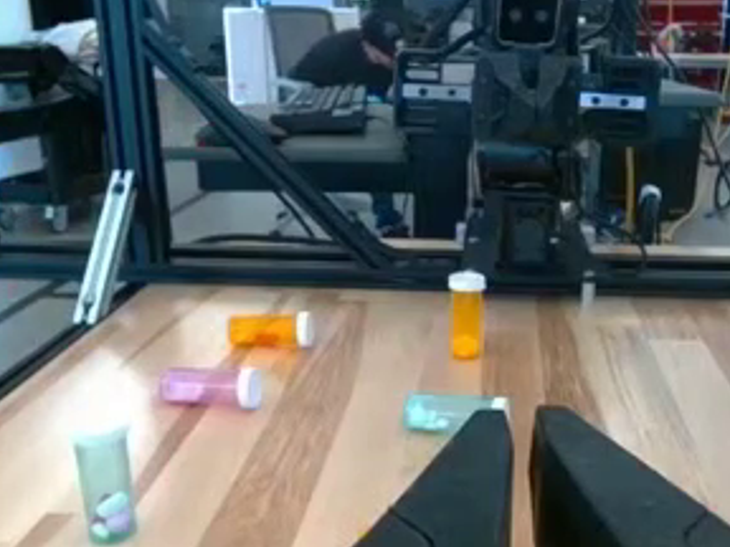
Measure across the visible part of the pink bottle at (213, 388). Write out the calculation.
Actual size ≈ 6.2 cm
Opposite edges: (160, 388), (259, 388)
Size in the image = 259 - 160 = 99 px
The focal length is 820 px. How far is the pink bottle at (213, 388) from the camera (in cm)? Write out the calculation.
Distance from the camera = focal length · actual size / size in the image = 820 · 6.2 / 99 = 51.4 cm
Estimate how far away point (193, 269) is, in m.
0.732
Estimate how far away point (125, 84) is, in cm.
71.2
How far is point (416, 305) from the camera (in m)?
0.667
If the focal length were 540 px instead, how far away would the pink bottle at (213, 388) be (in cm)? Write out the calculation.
Distance from the camera = focal length · actual size / size in the image = 540 · 6.2 / 99 = 33.8 cm
